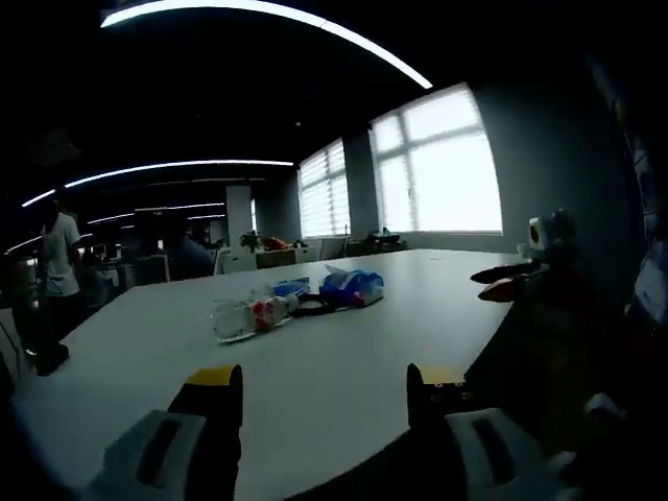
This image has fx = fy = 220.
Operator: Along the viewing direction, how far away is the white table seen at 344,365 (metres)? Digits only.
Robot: 0.25
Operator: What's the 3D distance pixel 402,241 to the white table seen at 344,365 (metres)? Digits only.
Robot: 2.65
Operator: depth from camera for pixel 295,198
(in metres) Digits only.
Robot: 5.09
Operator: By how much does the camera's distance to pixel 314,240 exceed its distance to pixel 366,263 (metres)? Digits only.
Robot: 3.15
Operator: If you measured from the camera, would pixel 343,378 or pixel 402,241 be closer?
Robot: pixel 343,378
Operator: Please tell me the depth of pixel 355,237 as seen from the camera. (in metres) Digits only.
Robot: 3.49
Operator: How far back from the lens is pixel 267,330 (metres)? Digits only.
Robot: 0.38
